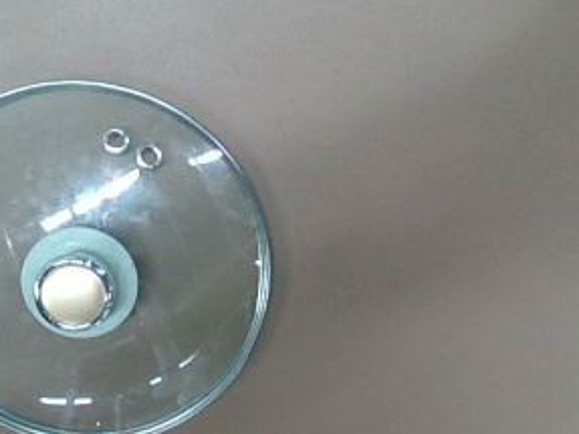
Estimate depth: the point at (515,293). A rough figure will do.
Roughly 21 in.

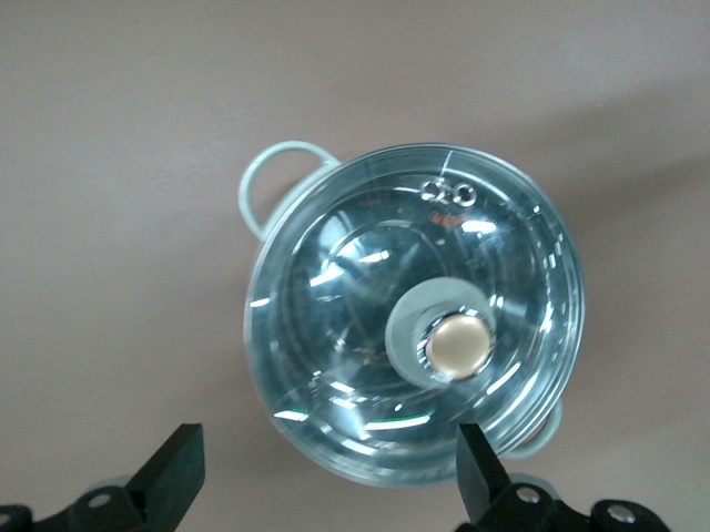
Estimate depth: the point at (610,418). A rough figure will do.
Roughly 20 in.

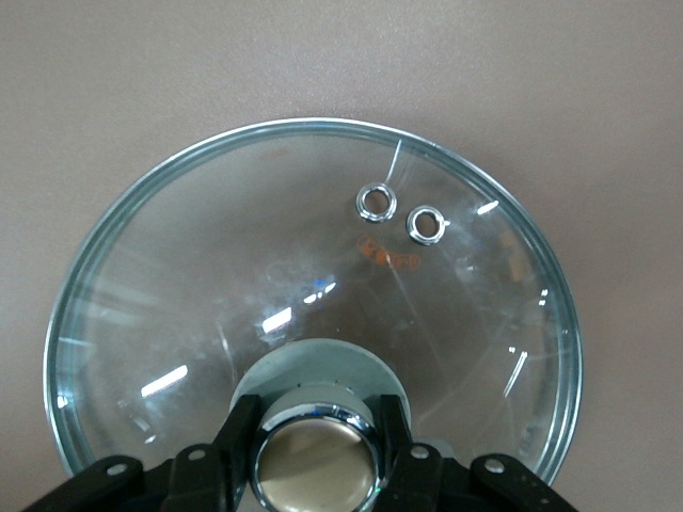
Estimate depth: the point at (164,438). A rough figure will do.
Roughly 8 in.

